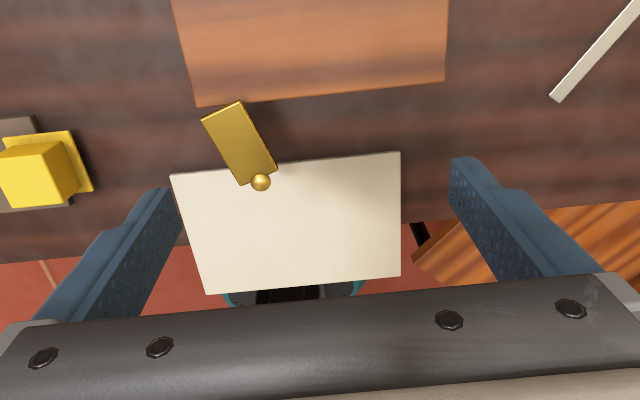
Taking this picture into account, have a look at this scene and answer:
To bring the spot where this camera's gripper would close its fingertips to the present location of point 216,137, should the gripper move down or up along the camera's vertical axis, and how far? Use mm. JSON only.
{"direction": "up", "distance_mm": 43}

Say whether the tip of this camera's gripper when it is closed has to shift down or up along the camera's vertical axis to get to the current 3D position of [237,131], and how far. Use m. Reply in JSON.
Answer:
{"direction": "up", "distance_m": 0.047}

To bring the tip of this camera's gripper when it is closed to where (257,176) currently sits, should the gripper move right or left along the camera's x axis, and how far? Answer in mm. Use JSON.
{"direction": "left", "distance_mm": 44}

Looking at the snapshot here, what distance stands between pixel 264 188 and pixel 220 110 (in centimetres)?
6.6

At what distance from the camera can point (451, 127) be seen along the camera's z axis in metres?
0.373

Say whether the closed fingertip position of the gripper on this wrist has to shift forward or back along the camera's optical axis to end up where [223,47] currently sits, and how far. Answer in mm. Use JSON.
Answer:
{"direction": "forward", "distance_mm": 108}

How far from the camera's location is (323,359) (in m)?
0.065

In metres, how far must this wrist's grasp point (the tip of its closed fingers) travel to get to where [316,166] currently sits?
0.219

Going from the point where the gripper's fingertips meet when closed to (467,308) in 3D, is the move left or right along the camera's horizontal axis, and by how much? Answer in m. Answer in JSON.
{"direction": "right", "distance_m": 0.029}

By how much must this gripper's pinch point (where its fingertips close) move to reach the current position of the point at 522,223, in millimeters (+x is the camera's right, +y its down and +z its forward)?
(60, 9, -50)

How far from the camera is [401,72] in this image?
0.283m

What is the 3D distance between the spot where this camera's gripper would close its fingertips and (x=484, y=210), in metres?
0.066

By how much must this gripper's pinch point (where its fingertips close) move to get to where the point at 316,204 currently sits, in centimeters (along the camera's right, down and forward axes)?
(0.0, 0.7, 23.7)

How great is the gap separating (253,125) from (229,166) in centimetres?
3.8

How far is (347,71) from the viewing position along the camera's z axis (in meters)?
0.282

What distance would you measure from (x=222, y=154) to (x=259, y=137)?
0.102 feet

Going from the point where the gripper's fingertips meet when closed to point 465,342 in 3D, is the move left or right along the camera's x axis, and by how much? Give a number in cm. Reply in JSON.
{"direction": "right", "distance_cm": 2.7}

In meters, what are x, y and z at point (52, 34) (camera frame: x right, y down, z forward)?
(-0.215, -0.133, 0.325)

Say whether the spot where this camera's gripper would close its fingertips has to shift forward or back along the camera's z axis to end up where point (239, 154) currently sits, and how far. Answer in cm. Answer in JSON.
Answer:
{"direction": "forward", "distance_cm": 13.6}

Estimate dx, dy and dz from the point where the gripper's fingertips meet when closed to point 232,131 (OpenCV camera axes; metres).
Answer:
(-0.060, -0.047, 0.128)
